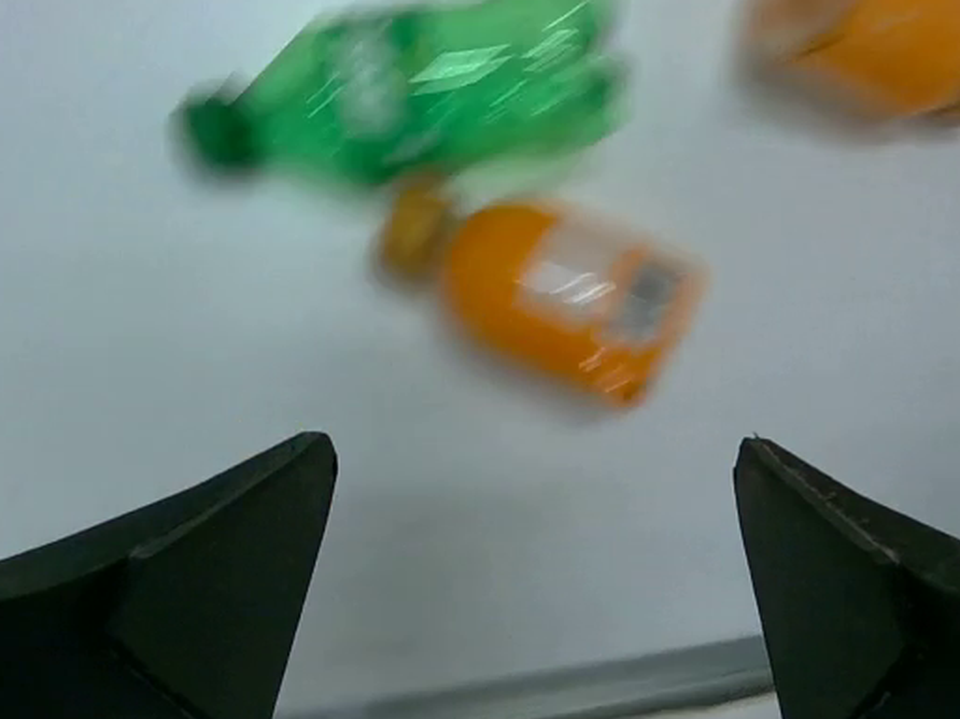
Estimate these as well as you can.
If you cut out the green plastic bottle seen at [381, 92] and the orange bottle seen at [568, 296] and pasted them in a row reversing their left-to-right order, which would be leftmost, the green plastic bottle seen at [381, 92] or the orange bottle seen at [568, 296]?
the orange bottle

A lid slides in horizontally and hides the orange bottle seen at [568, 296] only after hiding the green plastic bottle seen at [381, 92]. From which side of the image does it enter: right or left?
left

